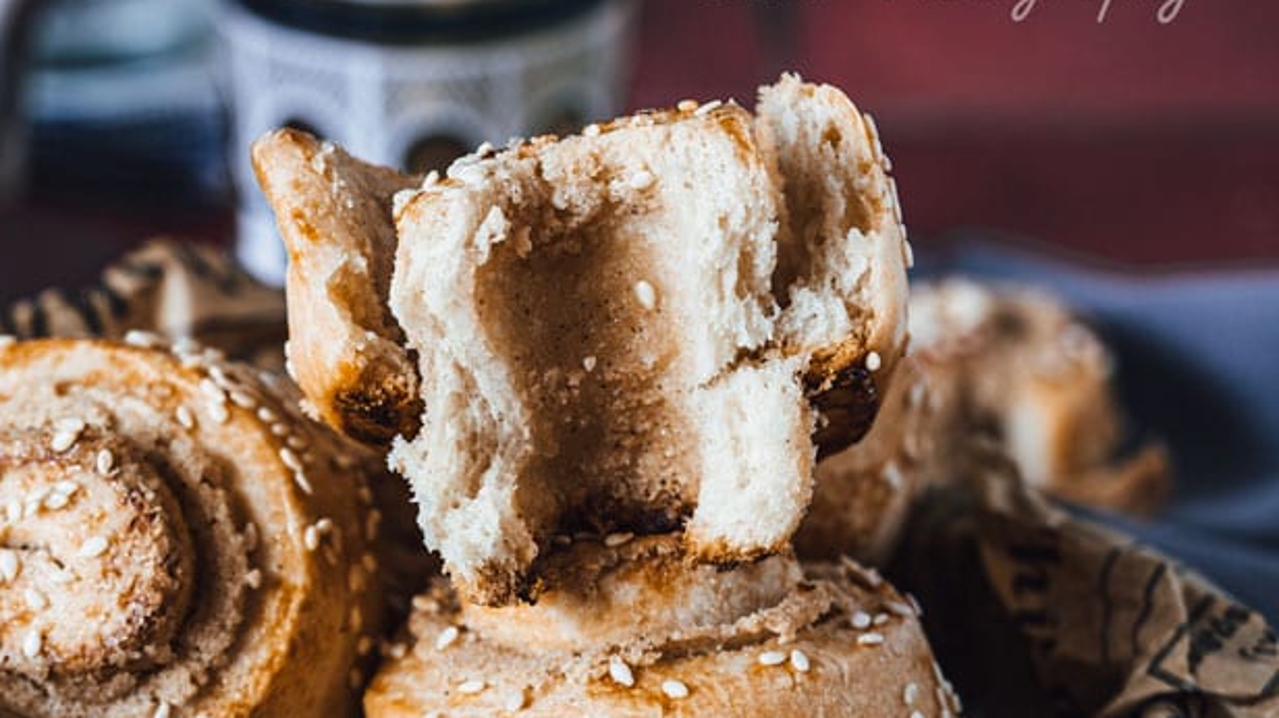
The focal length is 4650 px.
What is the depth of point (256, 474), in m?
0.57
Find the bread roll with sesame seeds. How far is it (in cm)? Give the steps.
Location: (607, 322)
Edge pixels: (300, 372), (902, 277)
Apparent size = sqrt((902 - 300)**2 + (372 - 277)**2) = 609 px
Actual size ~ 7.0 cm
Depth = focal length * actual size / apparent size = 4650 * 7.0 / 609 = 53.4 cm
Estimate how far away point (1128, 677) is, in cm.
59.4
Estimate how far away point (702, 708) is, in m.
0.54
